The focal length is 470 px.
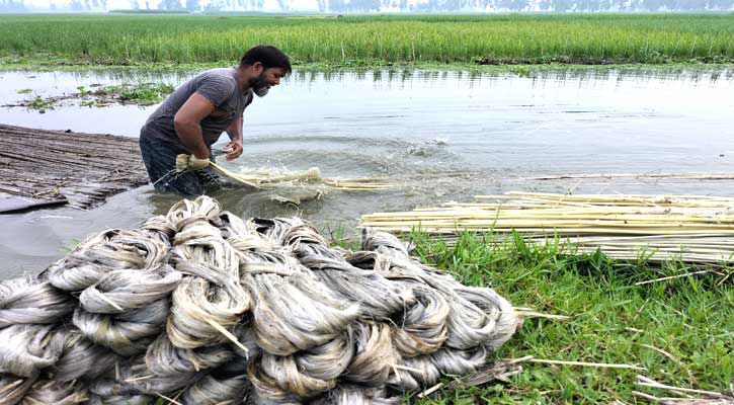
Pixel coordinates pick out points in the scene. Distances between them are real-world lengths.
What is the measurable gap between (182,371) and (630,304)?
2129 millimetres

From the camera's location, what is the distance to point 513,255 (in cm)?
278

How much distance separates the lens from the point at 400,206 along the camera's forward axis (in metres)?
4.30

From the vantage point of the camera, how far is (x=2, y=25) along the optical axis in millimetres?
30766

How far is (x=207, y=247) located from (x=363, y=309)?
0.66 meters

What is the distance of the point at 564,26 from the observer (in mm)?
21781

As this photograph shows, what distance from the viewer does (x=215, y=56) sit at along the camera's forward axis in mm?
14227

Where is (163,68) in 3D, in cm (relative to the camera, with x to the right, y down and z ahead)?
(-575, -379, 1325)

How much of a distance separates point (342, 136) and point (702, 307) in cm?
524

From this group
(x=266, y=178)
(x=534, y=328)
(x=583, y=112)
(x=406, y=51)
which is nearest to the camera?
(x=534, y=328)

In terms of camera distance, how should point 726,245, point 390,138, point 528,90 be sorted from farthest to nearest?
point 528,90 → point 390,138 → point 726,245

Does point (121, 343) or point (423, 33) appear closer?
point (121, 343)

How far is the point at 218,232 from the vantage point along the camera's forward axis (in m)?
1.90

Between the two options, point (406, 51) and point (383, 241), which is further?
point (406, 51)

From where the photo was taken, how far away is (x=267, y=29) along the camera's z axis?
65.2 feet

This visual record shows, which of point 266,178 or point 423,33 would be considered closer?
point 266,178

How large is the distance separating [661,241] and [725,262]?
12.6 inches

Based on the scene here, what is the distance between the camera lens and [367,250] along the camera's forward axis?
2307 millimetres

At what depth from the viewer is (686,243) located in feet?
8.73

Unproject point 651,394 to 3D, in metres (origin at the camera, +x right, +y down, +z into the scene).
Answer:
(1.08, 0.73, 1.77)

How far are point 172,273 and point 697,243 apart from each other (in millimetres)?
2733

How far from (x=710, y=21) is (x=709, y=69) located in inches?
1065

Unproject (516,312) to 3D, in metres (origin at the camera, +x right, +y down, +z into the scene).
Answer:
(0.68, 0.50, 2.12)
